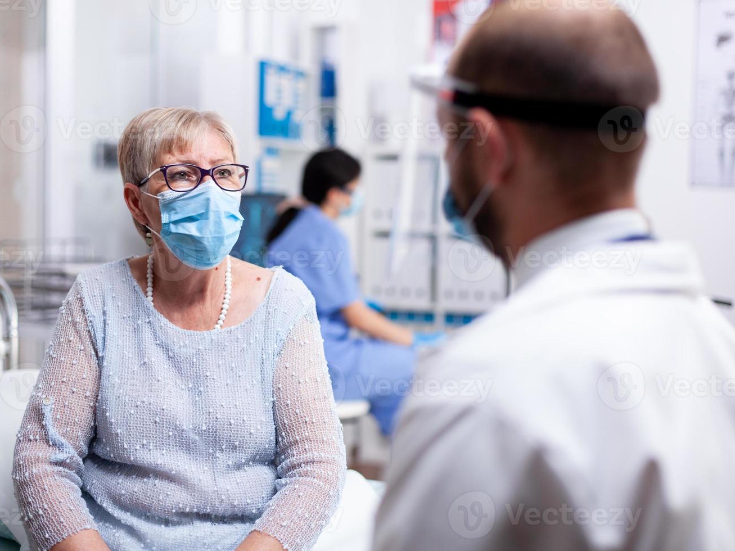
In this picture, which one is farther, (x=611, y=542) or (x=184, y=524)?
(x=184, y=524)

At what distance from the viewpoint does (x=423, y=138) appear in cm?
116

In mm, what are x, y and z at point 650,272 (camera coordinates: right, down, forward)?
(250, -2, 669)

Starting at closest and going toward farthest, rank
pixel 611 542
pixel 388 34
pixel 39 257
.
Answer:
pixel 611 542 < pixel 39 257 < pixel 388 34

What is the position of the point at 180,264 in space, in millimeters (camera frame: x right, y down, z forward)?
(-341, -20, 1371)

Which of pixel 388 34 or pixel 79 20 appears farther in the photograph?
pixel 388 34

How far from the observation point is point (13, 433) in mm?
1534

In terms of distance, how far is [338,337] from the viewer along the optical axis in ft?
9.60

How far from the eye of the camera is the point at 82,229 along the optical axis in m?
3.39

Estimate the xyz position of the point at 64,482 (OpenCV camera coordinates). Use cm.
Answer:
(-50, 34, 124)

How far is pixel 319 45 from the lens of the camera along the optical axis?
13.1 ft

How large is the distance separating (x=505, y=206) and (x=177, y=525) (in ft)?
2.81

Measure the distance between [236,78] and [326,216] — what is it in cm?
94

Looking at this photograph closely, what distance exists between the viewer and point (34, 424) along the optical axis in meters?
1.26

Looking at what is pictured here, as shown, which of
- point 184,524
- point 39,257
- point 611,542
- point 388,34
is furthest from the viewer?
point 388,34

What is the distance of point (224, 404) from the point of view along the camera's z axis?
4.20 feet

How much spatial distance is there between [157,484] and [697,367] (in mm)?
920

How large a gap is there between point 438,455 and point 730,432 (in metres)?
0.26

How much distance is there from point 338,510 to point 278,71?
8.41ft

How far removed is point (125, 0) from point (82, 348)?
2.67 meters

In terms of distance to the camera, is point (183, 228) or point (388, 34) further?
point (388, 34)

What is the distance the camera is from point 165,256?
138 cm

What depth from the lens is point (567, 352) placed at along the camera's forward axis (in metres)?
0.60
